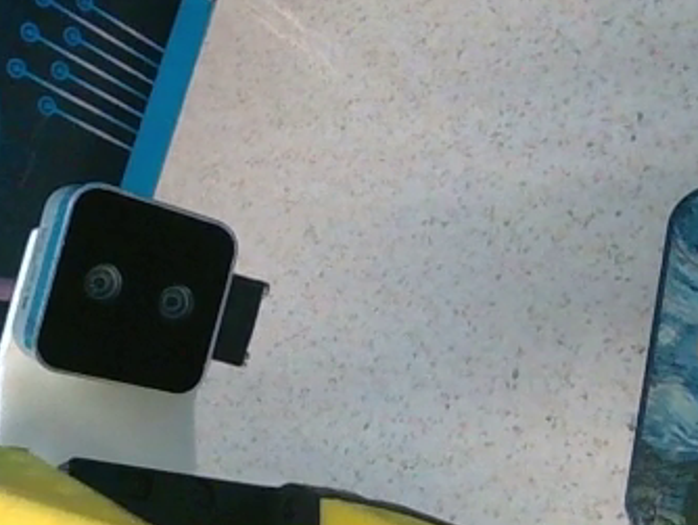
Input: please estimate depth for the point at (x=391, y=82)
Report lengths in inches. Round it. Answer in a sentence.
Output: It's about 22 in away.
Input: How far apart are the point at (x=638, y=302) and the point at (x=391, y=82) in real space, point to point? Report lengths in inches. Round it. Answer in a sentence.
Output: It's about 10 in.
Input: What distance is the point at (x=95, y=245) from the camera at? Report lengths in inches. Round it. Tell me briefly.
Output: 7 in or so.
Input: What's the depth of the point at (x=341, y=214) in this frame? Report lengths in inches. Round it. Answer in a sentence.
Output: That's 22 in.
